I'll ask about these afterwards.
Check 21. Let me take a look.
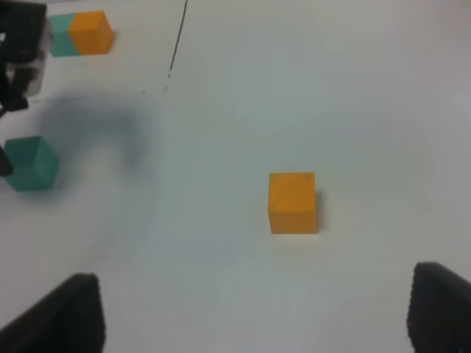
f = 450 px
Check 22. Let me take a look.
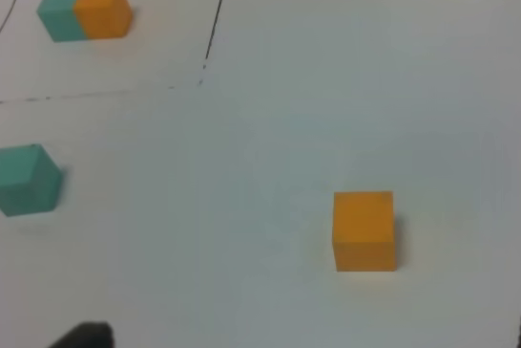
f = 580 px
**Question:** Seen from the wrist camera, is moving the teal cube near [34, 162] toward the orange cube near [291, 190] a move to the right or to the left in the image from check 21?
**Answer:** right

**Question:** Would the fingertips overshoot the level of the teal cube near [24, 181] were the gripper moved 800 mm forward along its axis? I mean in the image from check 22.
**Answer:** yes

